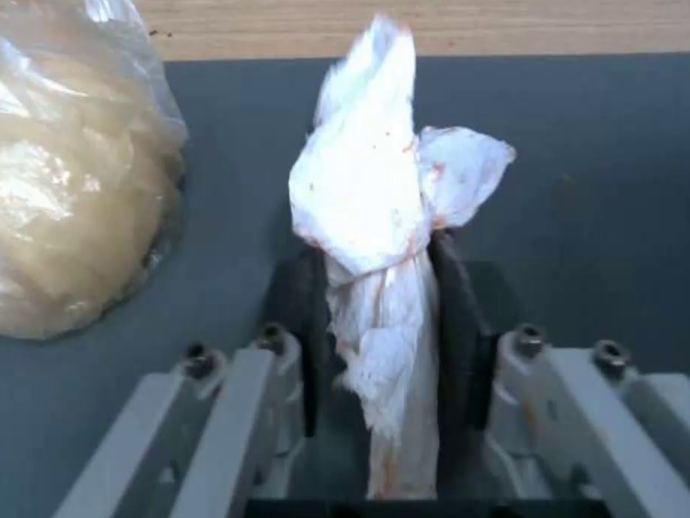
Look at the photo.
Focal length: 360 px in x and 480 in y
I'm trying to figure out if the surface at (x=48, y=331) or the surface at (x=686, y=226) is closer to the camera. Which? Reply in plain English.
The surface at (x=48, y=331), it seems.
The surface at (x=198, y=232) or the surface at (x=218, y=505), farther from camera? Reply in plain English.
It would be the surface at (x=198, y=232).
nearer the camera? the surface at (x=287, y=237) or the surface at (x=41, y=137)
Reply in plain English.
The surface at (x=41, y=137) is the nearer one.
